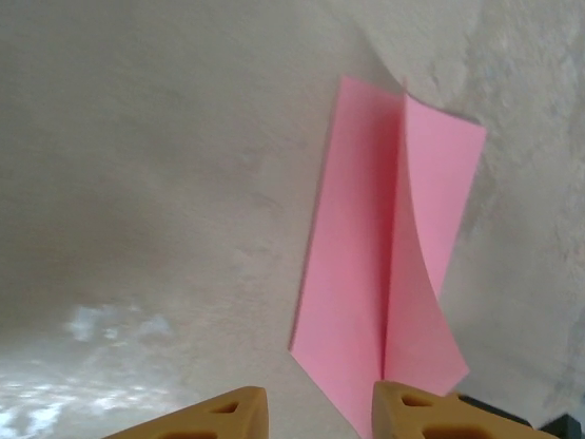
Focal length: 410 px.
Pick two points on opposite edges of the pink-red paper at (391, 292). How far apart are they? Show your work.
Physical size ≈ 16.5 cm
Edges: (364, 438), (426, 107)
Size in the image = √((426 − 364)² + (438 − 107)²) = 337 px
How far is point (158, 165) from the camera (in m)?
0.105
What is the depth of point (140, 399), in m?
0.121
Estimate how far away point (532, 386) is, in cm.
40.9
